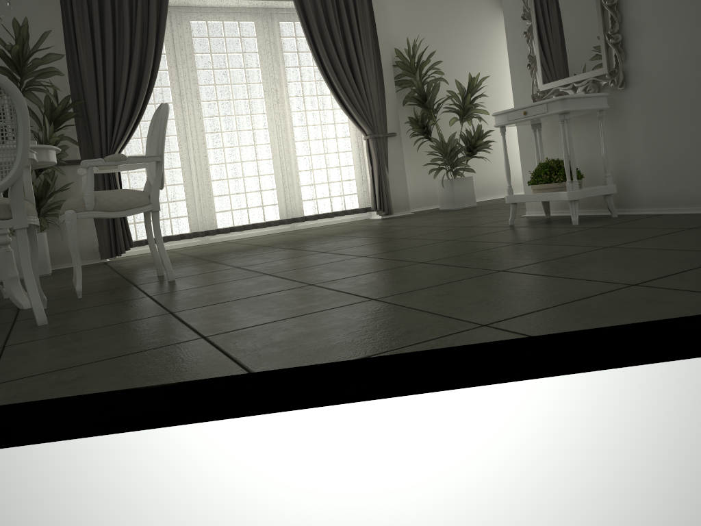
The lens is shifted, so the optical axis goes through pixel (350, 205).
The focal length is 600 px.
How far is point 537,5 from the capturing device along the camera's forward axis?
4.41 m

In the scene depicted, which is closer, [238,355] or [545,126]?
[238,355]

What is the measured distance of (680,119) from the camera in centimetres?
361

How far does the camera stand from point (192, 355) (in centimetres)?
169

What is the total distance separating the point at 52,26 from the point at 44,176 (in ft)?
4.69

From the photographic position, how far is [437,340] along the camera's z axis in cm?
152

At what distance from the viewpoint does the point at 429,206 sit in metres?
7.68

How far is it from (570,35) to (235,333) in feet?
11.0

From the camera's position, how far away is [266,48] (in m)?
6.38

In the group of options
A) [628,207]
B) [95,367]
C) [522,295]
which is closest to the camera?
[95,367]

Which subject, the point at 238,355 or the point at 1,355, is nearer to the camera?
the point at 238,355

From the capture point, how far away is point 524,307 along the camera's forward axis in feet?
5.76

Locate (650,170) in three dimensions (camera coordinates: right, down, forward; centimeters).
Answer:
(190, -23, 383)

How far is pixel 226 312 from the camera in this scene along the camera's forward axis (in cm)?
228

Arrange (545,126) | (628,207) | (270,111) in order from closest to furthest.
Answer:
(628,207) → (545,126) → (270,111)

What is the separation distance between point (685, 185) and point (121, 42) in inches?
189

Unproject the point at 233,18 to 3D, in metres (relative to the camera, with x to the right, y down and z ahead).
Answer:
(-1.21, -1.93, 6.24)

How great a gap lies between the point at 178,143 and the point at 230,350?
457 centimetres

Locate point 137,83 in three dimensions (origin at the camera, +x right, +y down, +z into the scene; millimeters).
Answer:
(-2006, -1150, 5705)

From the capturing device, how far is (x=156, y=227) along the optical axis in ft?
11.5

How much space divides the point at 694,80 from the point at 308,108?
3.99 meters

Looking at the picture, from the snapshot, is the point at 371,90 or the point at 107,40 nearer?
the point at 107,40

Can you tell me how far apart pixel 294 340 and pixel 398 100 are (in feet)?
20.0
